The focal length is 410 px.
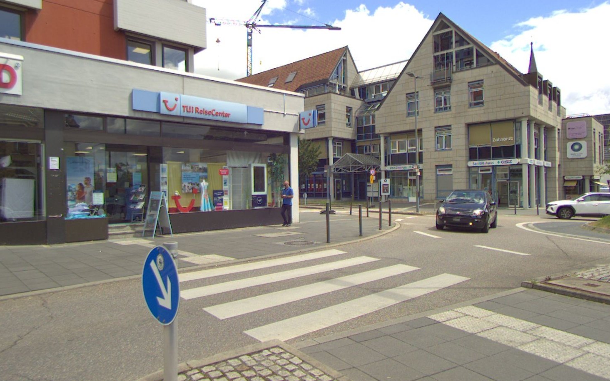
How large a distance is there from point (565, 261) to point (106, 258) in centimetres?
929

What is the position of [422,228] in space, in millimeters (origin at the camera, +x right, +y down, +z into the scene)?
(3980, 1265, 14403)

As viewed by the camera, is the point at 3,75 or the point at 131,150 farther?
the point at 131,150

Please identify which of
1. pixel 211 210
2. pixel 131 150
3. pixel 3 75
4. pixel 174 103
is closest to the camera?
pixel 3 75

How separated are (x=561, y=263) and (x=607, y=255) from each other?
2.00 metres

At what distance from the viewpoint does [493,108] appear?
3485 centimetres

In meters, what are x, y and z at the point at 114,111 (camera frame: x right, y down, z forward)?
(-5.47, -2.17, 11.35)

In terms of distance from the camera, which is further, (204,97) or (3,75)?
(204,97)

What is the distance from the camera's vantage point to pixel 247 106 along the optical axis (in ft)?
48.1

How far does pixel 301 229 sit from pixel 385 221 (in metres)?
4.44

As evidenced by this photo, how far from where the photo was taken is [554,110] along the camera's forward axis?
42456 millimetres

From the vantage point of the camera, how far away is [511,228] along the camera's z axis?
623 inches

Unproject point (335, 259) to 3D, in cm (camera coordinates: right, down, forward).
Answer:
(61, 135, 847)

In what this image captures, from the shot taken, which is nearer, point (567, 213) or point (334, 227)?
point (334, 227)

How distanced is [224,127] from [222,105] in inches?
41.3

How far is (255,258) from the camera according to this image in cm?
852

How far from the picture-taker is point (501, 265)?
8.14 metres

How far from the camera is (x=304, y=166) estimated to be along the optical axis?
39833 mm

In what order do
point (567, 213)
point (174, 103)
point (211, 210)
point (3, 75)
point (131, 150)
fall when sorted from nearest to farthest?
point (3, 75), point (174, 103), point (211, 210), point (131, 150), point (567, 213)

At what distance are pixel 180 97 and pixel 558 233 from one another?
13.4 m

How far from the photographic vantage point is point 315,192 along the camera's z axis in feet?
147

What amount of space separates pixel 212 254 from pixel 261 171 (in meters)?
7.32

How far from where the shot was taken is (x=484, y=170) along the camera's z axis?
1421 inches
